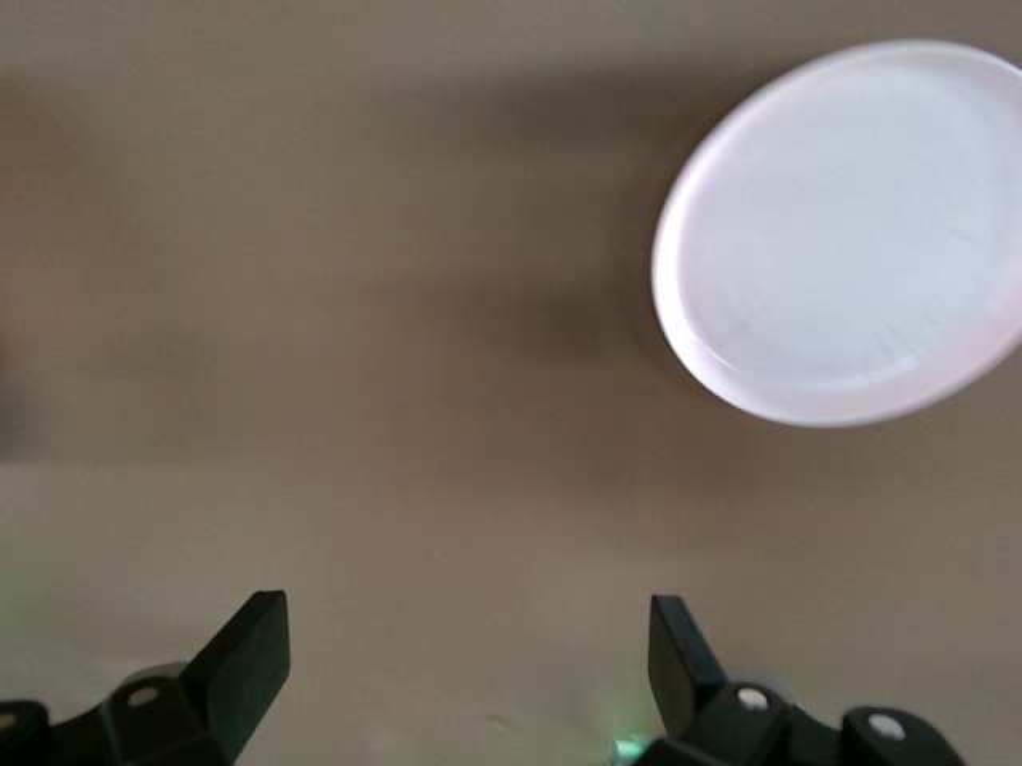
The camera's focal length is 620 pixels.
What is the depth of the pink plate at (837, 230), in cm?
31.2
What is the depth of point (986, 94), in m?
0.256
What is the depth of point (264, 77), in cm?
30.0
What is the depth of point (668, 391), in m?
0.362
